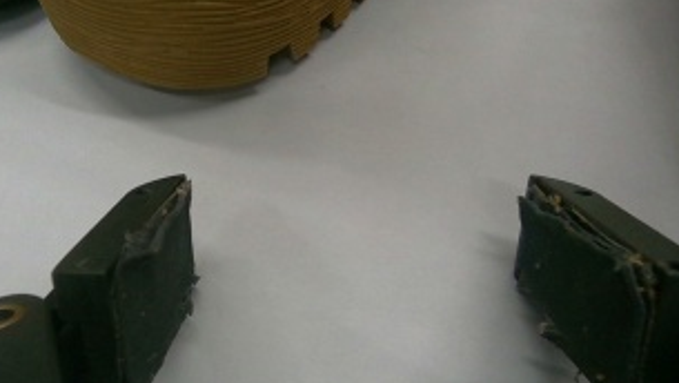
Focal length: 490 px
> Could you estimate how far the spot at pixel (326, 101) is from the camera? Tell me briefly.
Estimated at 13.4cm.
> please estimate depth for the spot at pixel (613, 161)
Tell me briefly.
Roughly 12.7cm from the viewpoint.
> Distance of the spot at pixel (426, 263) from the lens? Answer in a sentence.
It's about 10.9cm away.
